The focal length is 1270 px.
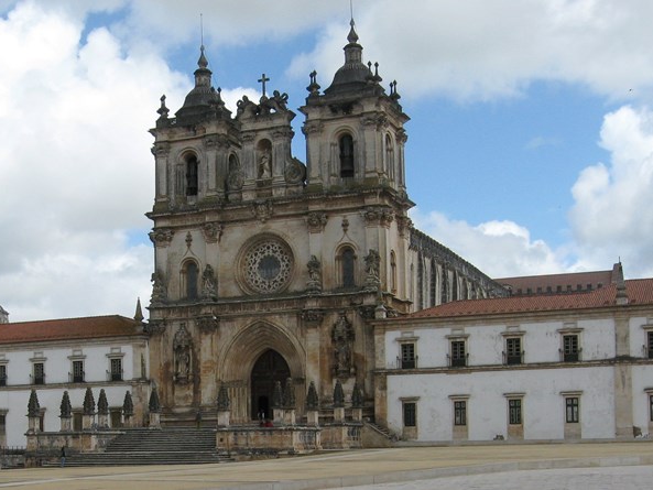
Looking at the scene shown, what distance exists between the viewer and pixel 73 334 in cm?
7219

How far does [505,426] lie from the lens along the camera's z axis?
200 ft

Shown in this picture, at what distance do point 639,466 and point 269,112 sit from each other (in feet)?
129

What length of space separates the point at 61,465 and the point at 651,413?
27.0m

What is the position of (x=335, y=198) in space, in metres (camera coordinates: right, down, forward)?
(0.47, -2.46, 67.31)

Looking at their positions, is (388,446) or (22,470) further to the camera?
(388,446)

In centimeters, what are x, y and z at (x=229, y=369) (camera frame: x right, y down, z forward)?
(-525, 674, 6852)

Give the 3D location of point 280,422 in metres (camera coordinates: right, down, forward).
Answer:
(-2.06, 7.91, 56.48)

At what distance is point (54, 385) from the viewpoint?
234 ft

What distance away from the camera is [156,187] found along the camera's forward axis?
7267cm

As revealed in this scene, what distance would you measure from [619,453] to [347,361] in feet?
86.3

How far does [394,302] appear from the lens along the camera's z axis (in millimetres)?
67297

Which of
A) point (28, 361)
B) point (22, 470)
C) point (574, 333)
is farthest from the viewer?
point (28, 361)

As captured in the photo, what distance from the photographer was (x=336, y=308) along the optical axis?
66.3m

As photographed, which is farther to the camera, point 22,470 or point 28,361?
point 28,361

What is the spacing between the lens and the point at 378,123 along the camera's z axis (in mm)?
67176

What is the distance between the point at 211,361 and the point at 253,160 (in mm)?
11314

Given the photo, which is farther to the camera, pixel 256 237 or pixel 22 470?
pixel 256 237

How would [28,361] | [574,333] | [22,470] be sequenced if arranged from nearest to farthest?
[22,470]
[574,333]
[28,361]

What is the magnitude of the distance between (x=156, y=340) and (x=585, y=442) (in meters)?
24.5

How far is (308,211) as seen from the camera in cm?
6782

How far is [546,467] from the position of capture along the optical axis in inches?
1397

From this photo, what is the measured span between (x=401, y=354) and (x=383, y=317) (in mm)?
2049
